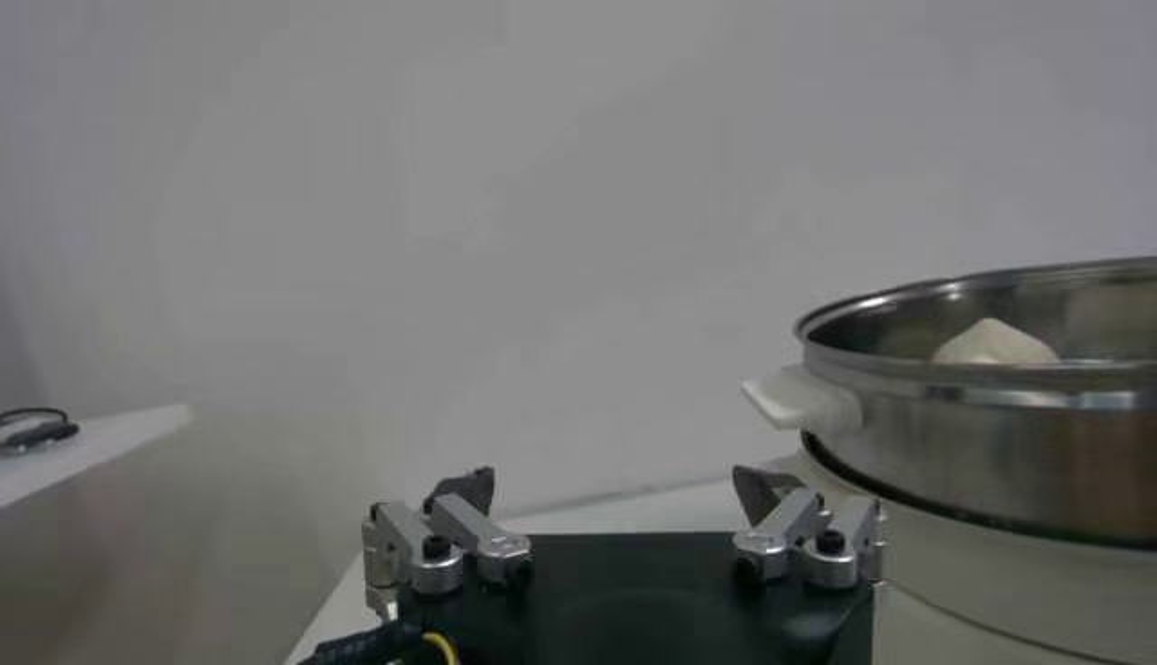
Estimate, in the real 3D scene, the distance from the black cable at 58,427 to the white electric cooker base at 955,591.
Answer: 67.0 centimetres.
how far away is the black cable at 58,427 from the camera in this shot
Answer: 50.6 centimetres.
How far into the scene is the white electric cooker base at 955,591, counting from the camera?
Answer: 27.9 centimetres.
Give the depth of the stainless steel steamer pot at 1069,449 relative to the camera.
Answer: 22.8 centimetres.
